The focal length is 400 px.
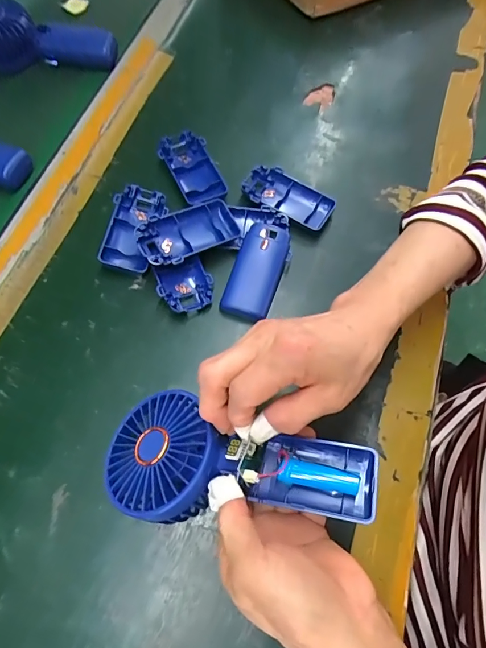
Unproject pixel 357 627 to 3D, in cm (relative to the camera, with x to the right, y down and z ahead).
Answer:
(5.6, 14.8, 18.9)

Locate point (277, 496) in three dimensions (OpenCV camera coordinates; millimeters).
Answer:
(21, 106, 242)

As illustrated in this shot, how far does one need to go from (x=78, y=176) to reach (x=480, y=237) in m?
0.388

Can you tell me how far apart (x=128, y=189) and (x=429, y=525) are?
0.413m

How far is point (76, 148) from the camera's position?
46.1 cm

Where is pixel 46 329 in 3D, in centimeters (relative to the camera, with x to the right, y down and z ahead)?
(-17.4, 0.5, 35.9)

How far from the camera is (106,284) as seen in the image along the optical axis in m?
0.385

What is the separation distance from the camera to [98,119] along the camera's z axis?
47.9 centimetres

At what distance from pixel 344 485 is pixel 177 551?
0.139 meters

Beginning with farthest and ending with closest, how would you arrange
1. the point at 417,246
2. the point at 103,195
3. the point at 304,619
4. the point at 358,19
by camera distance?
1. the point at 358,19
2. the point at 103,195
3. the point at 417,246
4. the point at 304,619

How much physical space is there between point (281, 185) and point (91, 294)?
22.6 cm

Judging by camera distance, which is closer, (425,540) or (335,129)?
(425,540)

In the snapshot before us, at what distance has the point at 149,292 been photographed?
38.2 centimetres

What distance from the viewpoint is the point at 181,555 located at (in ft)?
0.944

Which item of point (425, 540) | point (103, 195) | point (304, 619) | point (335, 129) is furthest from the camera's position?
point (335, 129)

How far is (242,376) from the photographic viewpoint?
227 millimetres

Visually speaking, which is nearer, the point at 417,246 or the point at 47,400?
the point at 417,246

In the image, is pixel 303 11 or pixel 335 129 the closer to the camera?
pixel 335 129

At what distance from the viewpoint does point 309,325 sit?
0.232 meters

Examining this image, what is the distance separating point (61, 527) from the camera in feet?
0.955

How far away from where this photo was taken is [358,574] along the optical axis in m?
0.213

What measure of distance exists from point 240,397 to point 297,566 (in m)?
0.091

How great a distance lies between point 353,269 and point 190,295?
16.0cm
